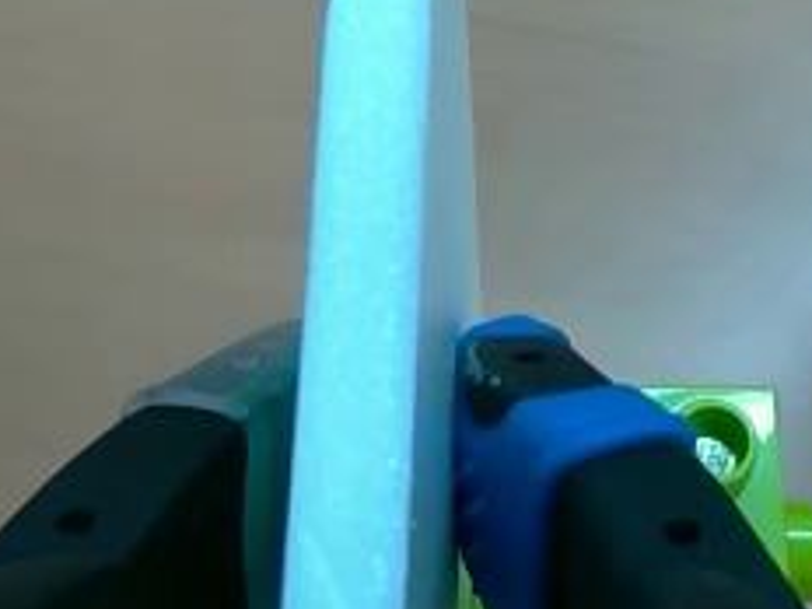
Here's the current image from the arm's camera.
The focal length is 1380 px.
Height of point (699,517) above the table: 6.0 inches.
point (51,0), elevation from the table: 0.0 inches.
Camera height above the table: 9.5 inches.
